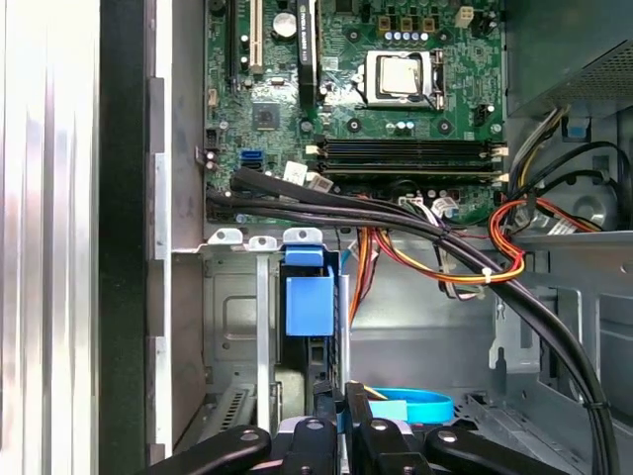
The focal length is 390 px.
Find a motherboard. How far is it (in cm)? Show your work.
Pixel: (372, 98)
Opposite edges: (206, 111), (501, 111)
Apparent size = 501 - 206 = 295 px
True size ≈ 24.4 cm
Distance = focal length × true size / apparent size = 390 × 24.4 / 295 = 32.3 cm
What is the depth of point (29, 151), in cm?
32.4
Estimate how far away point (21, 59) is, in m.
0.325
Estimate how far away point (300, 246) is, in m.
0.176
